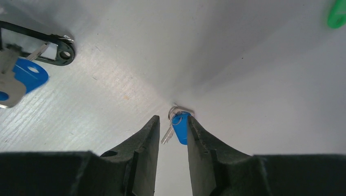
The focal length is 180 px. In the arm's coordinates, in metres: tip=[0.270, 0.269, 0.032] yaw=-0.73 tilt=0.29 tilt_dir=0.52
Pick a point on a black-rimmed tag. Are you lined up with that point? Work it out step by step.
Black-rimmed tag: at (61, 53)
Spot straight below the gripper: (170, 101)
Offset right in the image ≈ -0.081 m
Offset up in the image ≈ 0.052 m
Image right, in the arm's axes = (cos(yaw), sin(yaw)) = (cos(-0.73), sin(-0.73)) = (0.745, -0.667)
Image up, in the arm's axes = (-sin(yaw), cos(yaw)) = (0.667, 0.745)
Move = offset right × image right + offset up × image up = -0.081 × (0.745, -0.667) + 0.052 × (0.667, 0.745) = (-0.026, 0.093) m
New position = tip + move = (0.270, 0.269) + (-0.026, 0.093) = (0.244, 0.362) m
Length of the move = √((-0.026)² + 0.093²) = 0.097 m
Lined up (within 0.02 m)? 0.097 ≥ 0.02, so no
